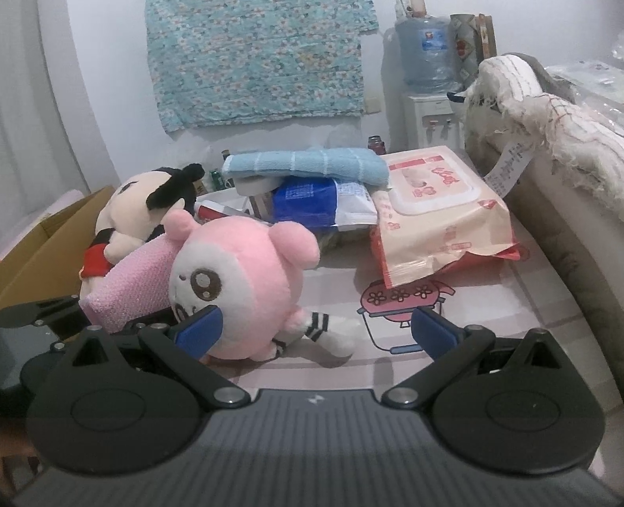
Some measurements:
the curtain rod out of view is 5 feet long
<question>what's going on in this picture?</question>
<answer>a black gripper with blue pads is in front of a cluttered table holding plush toys, a folded blue towel and a cream packet, with a patterned cloth hanging on the wall behind.</answer>
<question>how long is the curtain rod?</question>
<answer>5 feet long</answer>
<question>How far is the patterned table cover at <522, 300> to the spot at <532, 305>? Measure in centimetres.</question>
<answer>1.0</answer>
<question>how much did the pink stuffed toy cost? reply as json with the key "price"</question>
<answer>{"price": "can't tell from the photo"}</answer>
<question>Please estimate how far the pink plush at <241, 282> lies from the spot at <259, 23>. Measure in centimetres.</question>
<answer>173.3</answer>
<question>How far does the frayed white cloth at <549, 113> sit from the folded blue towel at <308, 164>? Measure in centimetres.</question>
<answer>24.4</answer>
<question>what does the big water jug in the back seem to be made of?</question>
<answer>it looks like clear bluish plastic.</answer>
